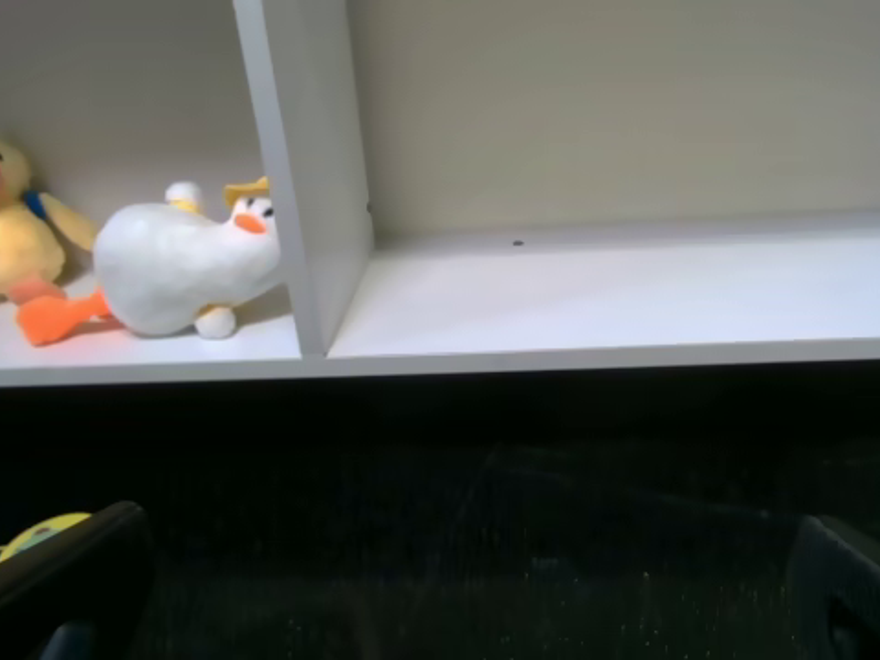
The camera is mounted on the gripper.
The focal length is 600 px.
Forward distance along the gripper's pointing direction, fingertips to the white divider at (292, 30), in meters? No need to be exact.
0.24 meters.
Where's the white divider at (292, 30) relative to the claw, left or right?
Easy: left.
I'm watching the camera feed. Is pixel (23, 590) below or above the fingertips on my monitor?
In the frame, pixel (23, 590) is below the fingertips.
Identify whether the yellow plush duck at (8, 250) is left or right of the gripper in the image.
Easy: left.
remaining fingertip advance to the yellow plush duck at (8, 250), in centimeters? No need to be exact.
Something like 31 centimeters.
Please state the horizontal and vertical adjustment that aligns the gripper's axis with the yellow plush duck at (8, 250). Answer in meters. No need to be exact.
The gripper should go 0.30 meters left and 0.07 meters down.
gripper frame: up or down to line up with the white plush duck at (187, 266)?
For pointing at the white plush duck at (187, 266), the required vertical shift in gripper coordinates is down.
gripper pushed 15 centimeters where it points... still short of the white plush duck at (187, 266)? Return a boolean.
true
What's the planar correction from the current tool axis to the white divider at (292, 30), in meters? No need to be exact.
To line the gripper up with the white divider at (292, 30) in its own frame, it should move 0.07 meters left and 0.07 meters up.
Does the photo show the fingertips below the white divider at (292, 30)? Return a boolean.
True.
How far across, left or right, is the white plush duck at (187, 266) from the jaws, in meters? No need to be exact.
It's 0.14 meters left.
